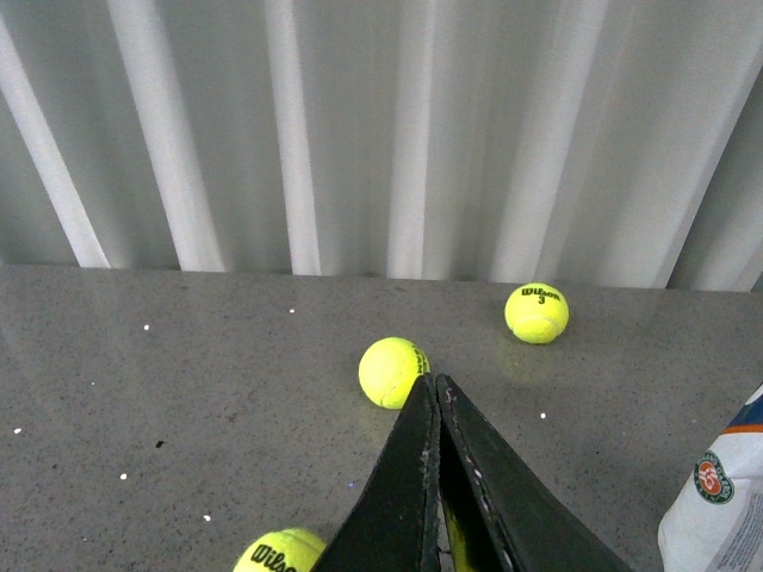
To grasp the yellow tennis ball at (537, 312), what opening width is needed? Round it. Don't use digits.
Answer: three inches
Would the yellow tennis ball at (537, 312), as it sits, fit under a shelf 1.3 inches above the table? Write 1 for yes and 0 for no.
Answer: 0
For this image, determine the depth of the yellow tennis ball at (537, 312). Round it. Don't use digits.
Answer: twenty inches
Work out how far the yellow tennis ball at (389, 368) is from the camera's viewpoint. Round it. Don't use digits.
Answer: seventeen inches
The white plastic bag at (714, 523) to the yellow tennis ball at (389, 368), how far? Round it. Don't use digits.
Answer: ten inches
